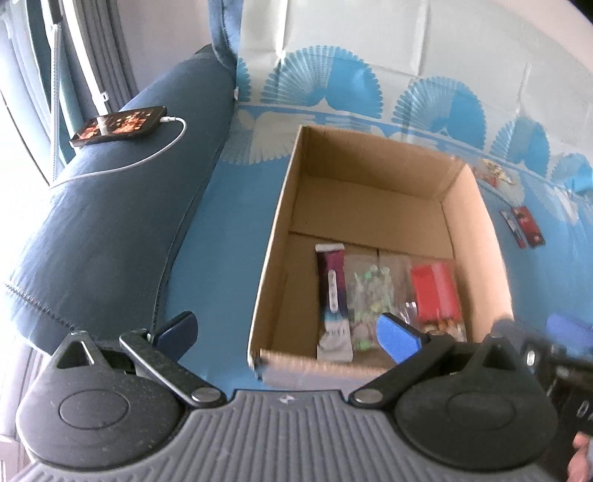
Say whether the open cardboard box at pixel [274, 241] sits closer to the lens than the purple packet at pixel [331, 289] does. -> Yes.
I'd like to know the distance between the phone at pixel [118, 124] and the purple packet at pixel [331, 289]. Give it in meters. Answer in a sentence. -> In the real scene, the phone at pixel [118, 124] and the purple packet at pixel [331, 289] are separated by 0.392 meters, point to point.
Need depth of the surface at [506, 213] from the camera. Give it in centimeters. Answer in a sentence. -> The surface at [506, 213] appears at a camera distance of 48.4 centimeters.
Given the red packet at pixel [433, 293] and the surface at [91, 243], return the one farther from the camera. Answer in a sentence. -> Of the pair the red packet at pixel [433, 293] and the surface at [91, 243], the one farther out is the red packet at pixel [433, 293].
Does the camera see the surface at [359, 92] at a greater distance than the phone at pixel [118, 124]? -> Yes.
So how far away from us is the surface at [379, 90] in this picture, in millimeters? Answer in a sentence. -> The z-distance from the camera to the surface at [379, 90] is 526 millimeters.
